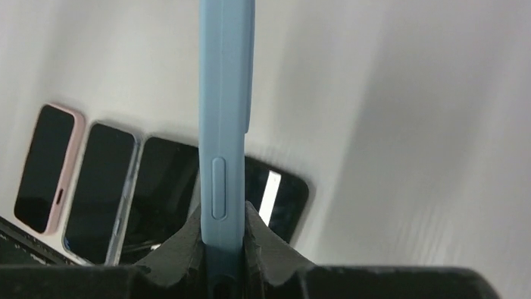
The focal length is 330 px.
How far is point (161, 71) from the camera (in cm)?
32.8
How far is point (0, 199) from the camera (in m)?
0.437
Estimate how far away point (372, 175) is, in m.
0.235
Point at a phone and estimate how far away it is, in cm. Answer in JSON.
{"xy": [224, 124], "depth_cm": 8.1}
